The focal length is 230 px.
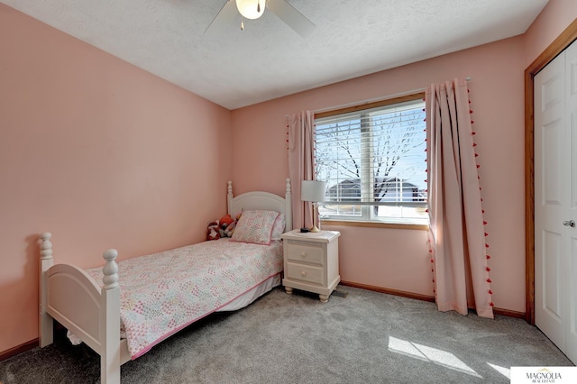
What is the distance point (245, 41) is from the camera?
81.4 inches

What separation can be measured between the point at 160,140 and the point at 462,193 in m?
3.18

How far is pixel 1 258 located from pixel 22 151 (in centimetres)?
77

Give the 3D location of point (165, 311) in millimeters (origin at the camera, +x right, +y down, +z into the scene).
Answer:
(-827, 803, 1564)

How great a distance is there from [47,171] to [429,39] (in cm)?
337

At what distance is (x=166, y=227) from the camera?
273cm

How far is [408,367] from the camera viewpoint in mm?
1496

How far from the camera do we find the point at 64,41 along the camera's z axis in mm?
1935

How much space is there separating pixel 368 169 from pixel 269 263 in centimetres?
158

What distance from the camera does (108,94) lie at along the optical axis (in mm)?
2209

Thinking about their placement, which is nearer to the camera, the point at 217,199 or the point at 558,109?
the point at 558,109

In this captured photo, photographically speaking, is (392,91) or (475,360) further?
(392,91)

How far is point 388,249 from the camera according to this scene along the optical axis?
257 cm

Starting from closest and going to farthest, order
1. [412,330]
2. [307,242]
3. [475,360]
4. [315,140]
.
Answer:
[475,360] < [412,330] < [307,242] < [315,140]

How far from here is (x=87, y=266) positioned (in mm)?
2043

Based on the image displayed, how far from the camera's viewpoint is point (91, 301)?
1.37m

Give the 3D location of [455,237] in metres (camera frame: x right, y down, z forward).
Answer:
(1.53, 0.42, 2.13)

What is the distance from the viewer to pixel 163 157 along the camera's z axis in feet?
8.89

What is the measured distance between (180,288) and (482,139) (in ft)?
9.40

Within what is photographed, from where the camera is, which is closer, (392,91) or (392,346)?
(392,346)

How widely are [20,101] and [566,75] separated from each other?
3.84 meters

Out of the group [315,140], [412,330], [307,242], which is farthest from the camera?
[315,140]

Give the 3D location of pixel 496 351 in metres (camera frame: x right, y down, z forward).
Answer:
(1.45, 1.11, 1.62)
